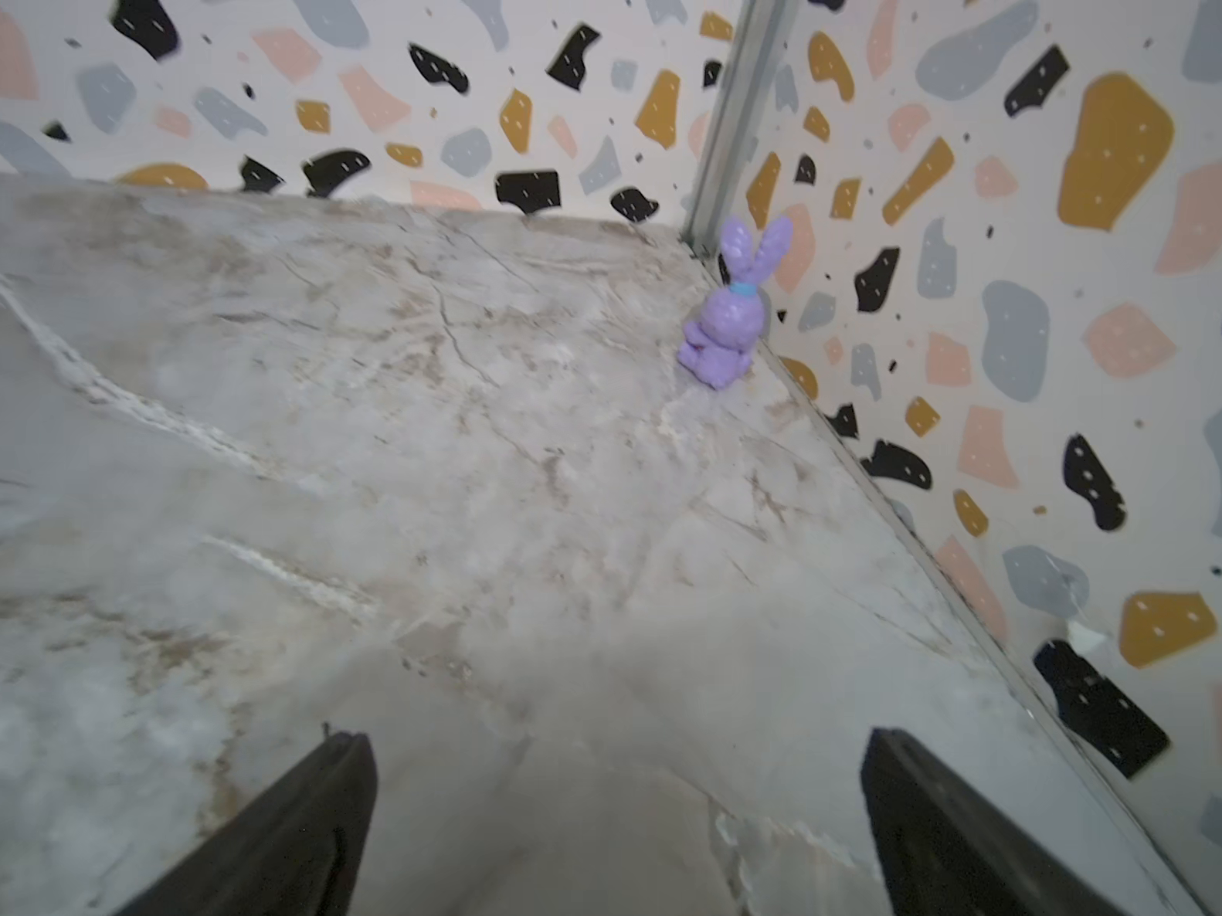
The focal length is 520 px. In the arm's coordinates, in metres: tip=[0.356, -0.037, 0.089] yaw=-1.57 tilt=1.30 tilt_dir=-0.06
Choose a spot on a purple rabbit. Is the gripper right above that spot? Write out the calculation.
Purple rabbit: at (722, 336)
Where the gripper would land: (572, 870)
Offset right in the image ≈ 0.062 m
Offset up in the image ≈ 0.224 m
Image right, in the arm's axes = (cos(yaw), sin(yaw)) = (cos(-1.57), sin(-1.57)) = (0.001, -1.000)
Image up, in the arm's axes = (-sin(yaw), cos(yaw)) = (1.000, 0.001)
Move = offset right * image right + offset up * image up = 0.062 * (0.001, -1.000) + 0.224 * (1.000, 0.001) = (0.224, -0.062) m
Goal = tip + move = (0.356, -0.037) + (0.224, -0.062) = (0.580, -0.099) m
Distance to move = sqrt(0.224^2 + (-0.062)^2) = 0.232 m
Lined up (within 0.02 m)? 0.232 >= 0.02, so no
